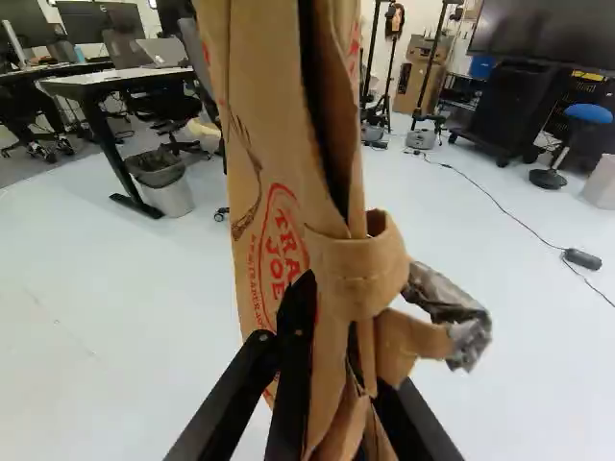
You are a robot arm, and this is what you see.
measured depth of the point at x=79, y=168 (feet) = 7.7
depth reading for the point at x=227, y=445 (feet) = 0.3
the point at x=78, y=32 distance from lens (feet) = 6.0
